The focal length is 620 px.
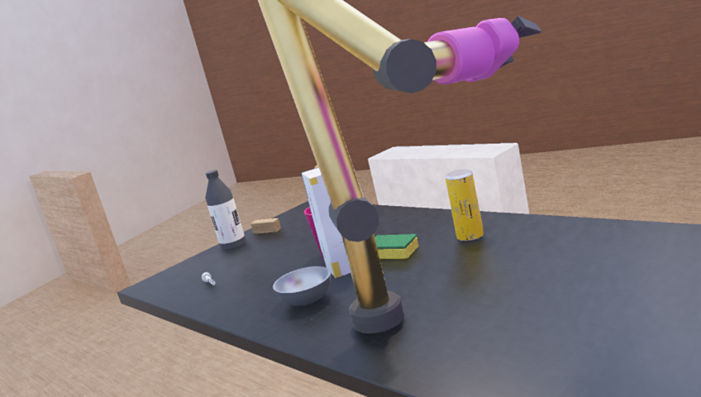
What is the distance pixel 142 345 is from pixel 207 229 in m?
1.868

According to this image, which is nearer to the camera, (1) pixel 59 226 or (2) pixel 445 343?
(2) pixel 445 343

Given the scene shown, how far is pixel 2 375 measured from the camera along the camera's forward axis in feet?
10.270

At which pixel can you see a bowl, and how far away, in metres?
[301,283], 1.143 metres

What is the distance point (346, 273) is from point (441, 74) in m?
0.508

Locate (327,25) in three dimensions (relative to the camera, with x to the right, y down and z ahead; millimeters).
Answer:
(-28, -216, 769)

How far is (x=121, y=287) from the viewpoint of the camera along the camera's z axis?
13.004ft

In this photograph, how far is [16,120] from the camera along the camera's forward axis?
14.420 ft

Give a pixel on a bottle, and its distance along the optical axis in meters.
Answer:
(223,212), 1.480 meters

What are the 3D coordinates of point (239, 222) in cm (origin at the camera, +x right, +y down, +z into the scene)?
(-27.3, 5.8, 151.4)

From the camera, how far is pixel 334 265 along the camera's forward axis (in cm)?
116.5

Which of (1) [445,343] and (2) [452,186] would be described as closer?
(1) [445,343]

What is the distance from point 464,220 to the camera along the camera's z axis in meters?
1.174

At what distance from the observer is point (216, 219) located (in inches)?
58.55

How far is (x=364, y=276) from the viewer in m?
0.918

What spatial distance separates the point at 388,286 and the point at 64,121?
4350mm

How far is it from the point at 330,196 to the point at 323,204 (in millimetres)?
239

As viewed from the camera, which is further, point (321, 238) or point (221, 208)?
point (221, 208)

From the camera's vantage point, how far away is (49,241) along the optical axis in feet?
14.938
